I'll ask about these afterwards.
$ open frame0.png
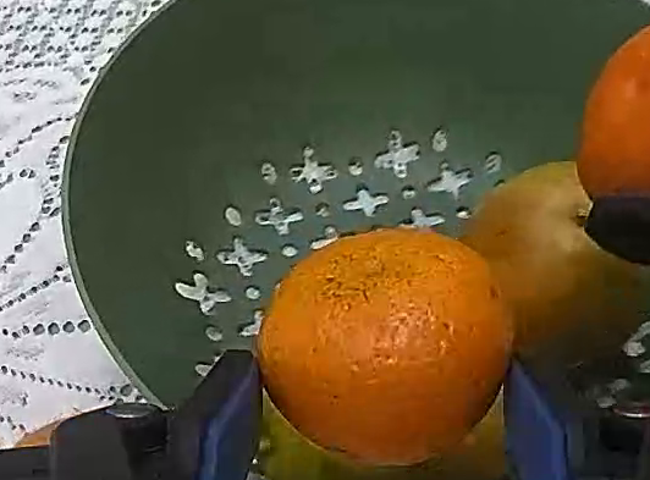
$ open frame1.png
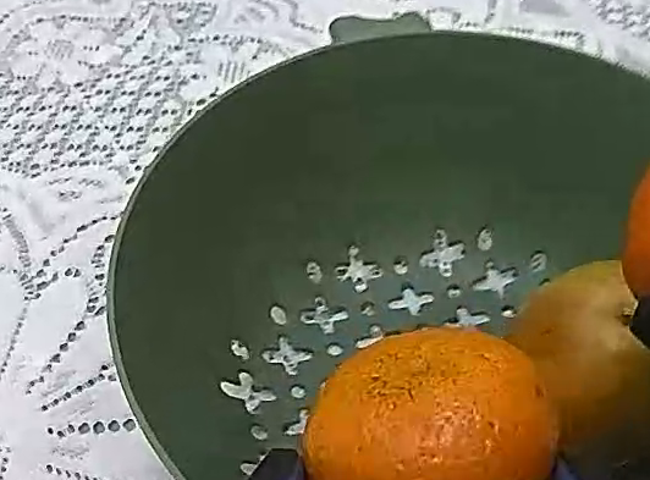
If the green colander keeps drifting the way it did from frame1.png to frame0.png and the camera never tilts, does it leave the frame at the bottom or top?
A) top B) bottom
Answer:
A)
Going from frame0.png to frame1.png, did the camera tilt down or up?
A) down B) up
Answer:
B)
